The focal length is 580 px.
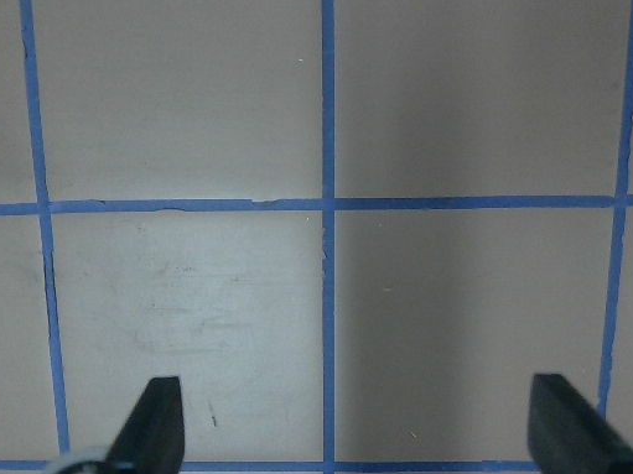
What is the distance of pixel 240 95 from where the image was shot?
1.529 ft

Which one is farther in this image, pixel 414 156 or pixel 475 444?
pixel 475 444

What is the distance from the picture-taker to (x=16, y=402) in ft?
1.68

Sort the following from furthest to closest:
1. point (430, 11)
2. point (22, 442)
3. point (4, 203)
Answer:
point (22, 442) → point (4, 203) → point (430, 11)

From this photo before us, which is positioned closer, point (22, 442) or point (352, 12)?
point (352, 12)

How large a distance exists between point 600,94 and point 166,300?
0.39 meters

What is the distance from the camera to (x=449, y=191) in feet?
1.56

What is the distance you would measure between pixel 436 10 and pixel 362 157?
0.13 m

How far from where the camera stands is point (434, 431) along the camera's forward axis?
20.08 inches

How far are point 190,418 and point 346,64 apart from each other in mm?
332

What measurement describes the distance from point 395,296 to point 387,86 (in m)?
0.17

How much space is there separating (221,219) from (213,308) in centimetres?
7.8

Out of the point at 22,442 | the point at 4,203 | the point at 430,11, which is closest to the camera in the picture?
the point at 430,11

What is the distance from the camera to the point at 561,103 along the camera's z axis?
46.3 centimetres

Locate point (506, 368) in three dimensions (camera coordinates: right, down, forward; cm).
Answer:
(16.4, 11.3, 49.9)

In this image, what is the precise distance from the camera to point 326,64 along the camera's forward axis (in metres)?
0.46

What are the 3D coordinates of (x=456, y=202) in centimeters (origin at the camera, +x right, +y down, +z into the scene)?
(11.5, -2.8, 47.7)

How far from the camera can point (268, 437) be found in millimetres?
514

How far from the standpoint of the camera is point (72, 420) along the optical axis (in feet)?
1.69

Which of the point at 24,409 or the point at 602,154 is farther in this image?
the point at 24,409

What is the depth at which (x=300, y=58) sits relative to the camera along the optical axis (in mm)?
461

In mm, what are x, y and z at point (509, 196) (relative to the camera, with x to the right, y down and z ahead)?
(158, -33, 475)

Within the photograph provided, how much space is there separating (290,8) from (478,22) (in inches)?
5.79
